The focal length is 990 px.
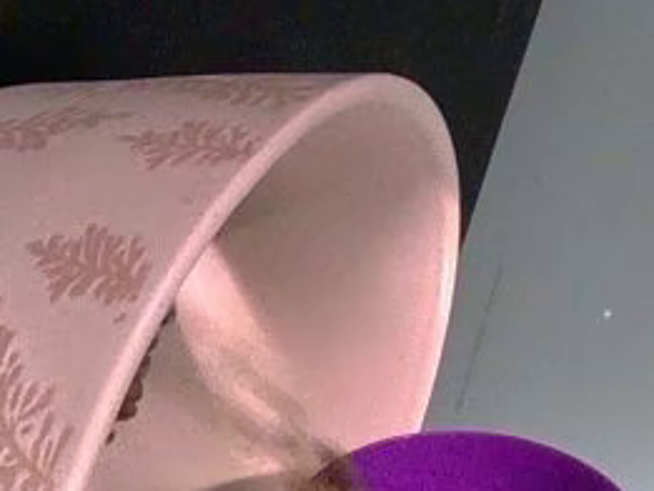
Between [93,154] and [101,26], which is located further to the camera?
[101,26]

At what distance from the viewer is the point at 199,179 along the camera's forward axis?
12.8 cm

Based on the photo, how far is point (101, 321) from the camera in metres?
0.119

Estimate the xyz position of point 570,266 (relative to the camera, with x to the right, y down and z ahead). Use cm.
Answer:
(18.8, 1.6, 75.1)

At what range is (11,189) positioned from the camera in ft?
0.467

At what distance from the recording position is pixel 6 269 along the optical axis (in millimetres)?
131

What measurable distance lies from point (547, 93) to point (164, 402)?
0.599m

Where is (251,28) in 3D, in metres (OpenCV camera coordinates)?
(-0.020, -0.058, 0.263)

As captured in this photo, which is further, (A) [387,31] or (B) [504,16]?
(B) [504,16]

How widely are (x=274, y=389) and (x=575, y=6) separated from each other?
61.8 centimetres

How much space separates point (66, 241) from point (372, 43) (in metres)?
0.219

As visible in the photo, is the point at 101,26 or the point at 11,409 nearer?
the point at 11,409

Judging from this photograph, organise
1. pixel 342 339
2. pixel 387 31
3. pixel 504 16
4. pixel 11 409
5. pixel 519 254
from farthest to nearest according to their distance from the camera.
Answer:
1. pixel 519 254
2. pixel 504 16
3. pixel 387 31
4. pixel 342 339
5. pixel 11 409

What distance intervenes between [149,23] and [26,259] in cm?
10.8

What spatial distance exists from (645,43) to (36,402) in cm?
71.0

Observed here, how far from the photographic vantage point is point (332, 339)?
0.233m

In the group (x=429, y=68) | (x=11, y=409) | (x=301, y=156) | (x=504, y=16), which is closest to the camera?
(x=11, y=409)

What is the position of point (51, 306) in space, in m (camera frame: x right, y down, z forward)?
(-0.034, 0.008, 0.124)

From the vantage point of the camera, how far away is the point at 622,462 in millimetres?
720

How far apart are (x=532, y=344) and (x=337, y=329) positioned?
549 mm

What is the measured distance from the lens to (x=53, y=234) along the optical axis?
13.1 centimetres

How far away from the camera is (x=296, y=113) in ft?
0.447

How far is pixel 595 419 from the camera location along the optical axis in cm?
73.1
